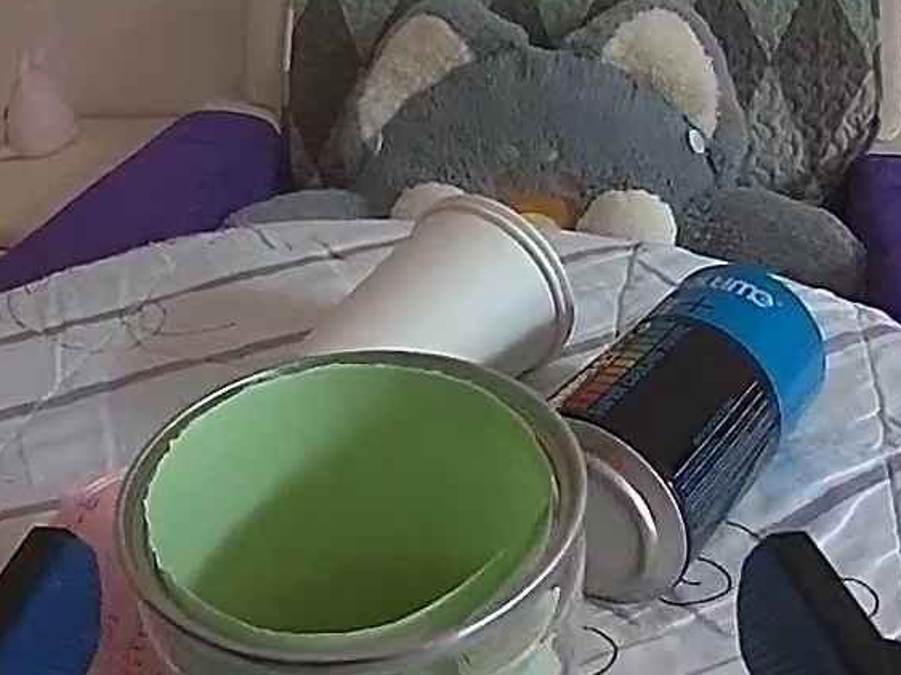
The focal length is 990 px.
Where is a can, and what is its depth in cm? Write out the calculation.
Location: (694, 393)
Endpoints: (590, 366), (747, 483)
Size in the image = √((747 - 590)² + (483 - 366)²) = 196 px
Actual size ≈ 5.8 cm
Distance from the camera = focal length · actual size / size in the image = 990 · 5.8 / 196 = 29.3 cm
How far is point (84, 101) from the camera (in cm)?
148.7
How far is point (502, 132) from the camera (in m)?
0.936
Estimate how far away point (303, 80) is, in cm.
112.0
